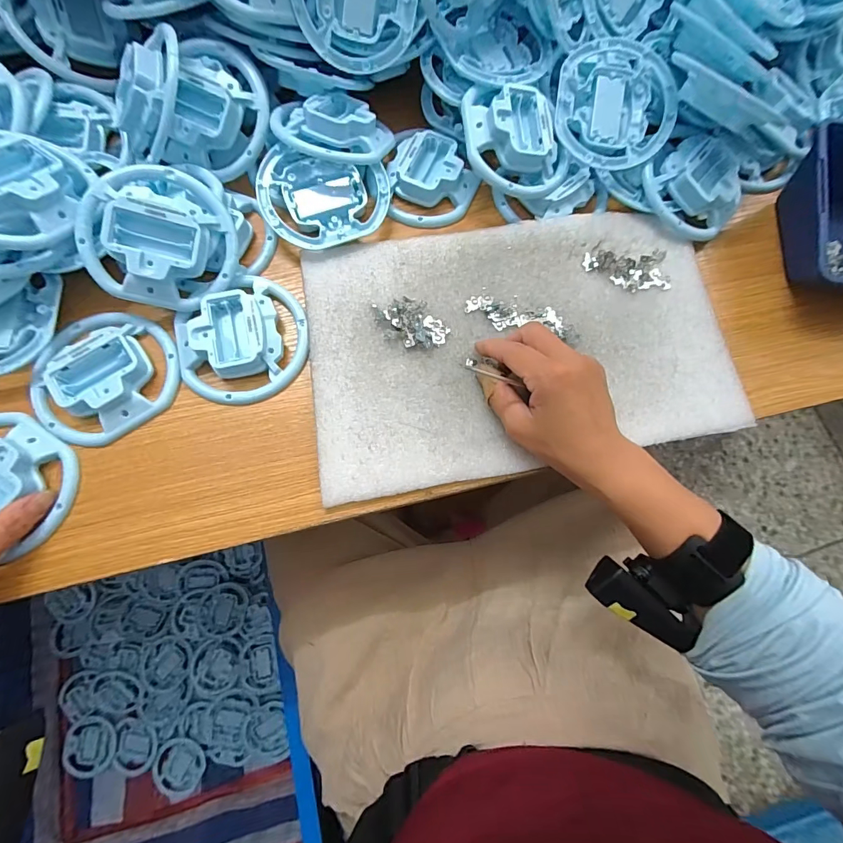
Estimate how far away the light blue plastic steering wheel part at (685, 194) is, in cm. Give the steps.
Opposite edges: (694, 134), (694, 242)
True span ≈ 9.2 cm
Apparent span = 242 − 134 = 108 px
Focal length ≈ 410 px
Distance from the camera = focal length × true span ÷ apparent span = 410 × 9.2 ÷ 108 = 34.9 cm
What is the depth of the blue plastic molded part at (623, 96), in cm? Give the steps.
Opposite edges: (615, 37), (615, 171)
True span ≈ 11.3 cm
Apparent span = 171 − 37 = 134 px
Distance from the camera = focal length × true span ÷ apparent span = 410 × 11.3 ÷ 134 = 34.6 cm
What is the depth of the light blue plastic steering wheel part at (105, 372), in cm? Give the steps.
Opposite edges: (30, 381), (180, 381)
True span ≈ 11.0 cm
Apparent span = 180 − 30 = 150 px
Distance from the camera = focal length × true span ÷ apparent span = 410 × 11.0 ÷ 150 = 30.1 cm
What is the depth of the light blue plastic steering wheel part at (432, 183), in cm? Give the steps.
Opposite edges: (429, 129), (429, 229)
True span ≈ 8.8 cm
Apparent span = 229 − 129 = 100 px
Distance from the camera = focal length × true span ÷ apparent span = 410 × 8.8 ÷ 100 = 36.1 cm
